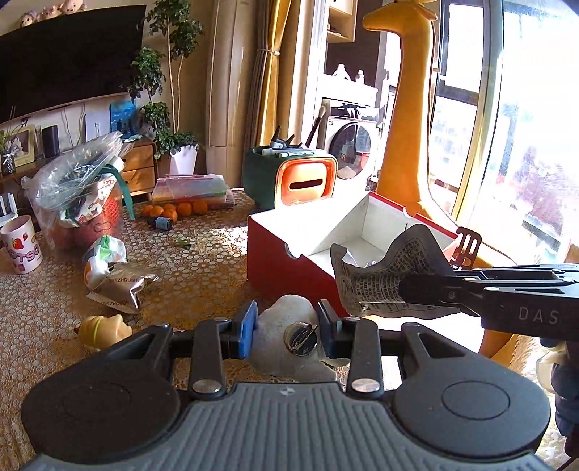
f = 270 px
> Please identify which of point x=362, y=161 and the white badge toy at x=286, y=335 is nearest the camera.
The white badge toy at x=286, y=335.
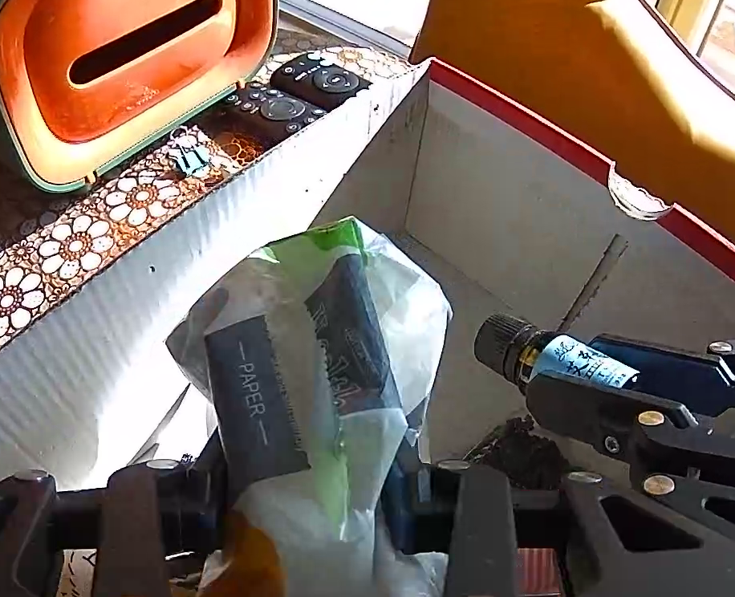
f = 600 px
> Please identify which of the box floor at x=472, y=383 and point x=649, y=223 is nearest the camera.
Point x=649, y=223.
